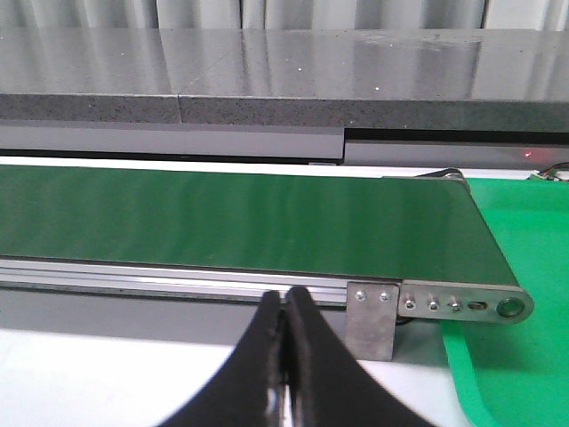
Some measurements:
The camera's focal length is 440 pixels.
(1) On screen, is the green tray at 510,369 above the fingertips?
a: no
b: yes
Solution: a
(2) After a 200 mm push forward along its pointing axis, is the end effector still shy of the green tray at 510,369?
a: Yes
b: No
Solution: b
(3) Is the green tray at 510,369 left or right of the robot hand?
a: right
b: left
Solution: a
